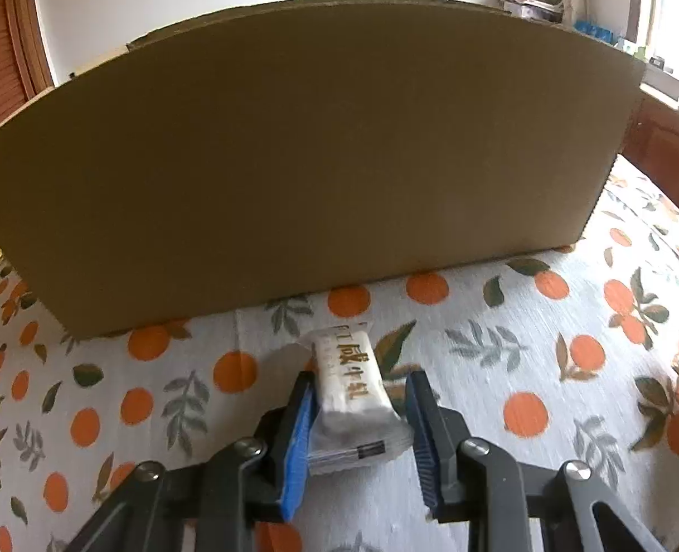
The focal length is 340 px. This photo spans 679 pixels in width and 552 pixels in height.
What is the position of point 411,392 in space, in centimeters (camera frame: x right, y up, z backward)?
(2.3, -3.8, -10.5)

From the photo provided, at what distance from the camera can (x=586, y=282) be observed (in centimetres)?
15.6

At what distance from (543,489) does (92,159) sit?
15.9 centimetres

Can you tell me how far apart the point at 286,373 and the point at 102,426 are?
96mm

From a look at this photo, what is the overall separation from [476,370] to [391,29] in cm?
12.9

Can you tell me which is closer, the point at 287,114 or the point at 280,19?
the point at 280,19

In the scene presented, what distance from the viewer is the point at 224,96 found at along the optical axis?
0.085 meters

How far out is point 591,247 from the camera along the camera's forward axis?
174mm

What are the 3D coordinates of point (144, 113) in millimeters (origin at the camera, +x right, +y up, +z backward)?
(-59, 49, -82)

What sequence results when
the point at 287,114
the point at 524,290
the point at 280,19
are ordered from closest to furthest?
the point at 280,19 < the point at 287,114 < the point at 524,290

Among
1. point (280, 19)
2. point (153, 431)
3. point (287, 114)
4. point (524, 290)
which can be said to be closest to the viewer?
point (280, 19)

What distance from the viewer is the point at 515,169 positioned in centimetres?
12.5

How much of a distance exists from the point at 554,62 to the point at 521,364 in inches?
4.88

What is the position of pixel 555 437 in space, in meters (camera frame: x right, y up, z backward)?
(0.085, -0.064, -0.105)

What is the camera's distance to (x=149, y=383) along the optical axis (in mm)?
135

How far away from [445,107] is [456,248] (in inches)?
2.94

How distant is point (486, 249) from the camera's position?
16.2 cm

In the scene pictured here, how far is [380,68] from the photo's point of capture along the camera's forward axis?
87 mm

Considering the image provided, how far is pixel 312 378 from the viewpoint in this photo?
0.114 m

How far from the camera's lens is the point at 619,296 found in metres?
0.147

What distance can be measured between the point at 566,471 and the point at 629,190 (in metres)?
0.292

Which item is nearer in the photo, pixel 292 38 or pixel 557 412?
pixel 292 38

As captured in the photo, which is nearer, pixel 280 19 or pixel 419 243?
pixel 280 19
